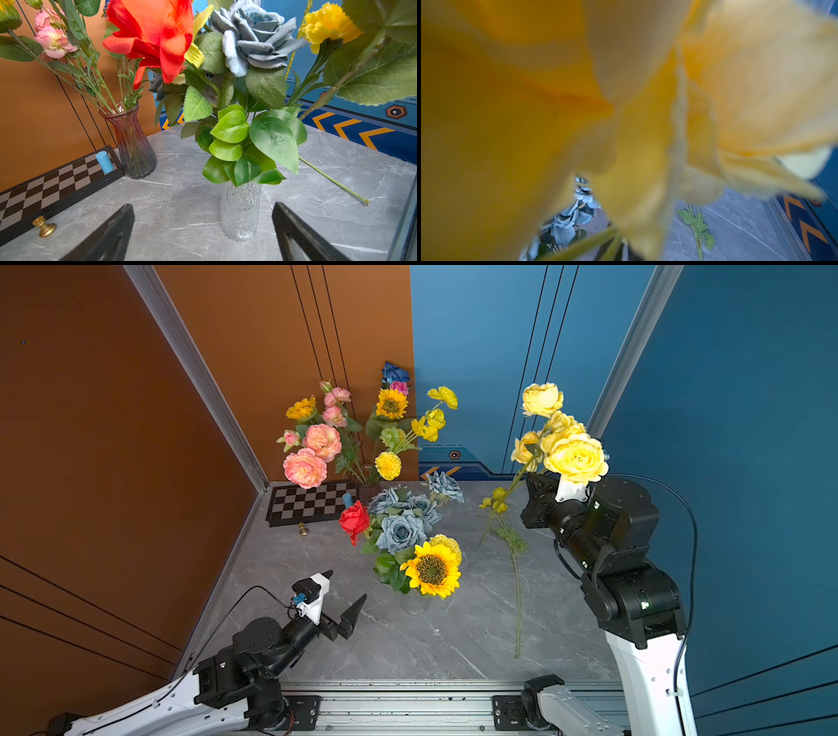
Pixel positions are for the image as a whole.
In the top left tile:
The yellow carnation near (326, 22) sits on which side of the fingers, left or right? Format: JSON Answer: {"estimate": "right"}
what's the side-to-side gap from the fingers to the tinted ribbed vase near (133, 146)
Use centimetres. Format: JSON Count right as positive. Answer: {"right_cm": -20.7}
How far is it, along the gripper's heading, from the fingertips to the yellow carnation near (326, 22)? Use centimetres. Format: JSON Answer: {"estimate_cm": 9.5}
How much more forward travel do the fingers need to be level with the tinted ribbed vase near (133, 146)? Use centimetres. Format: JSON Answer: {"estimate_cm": 29.5}
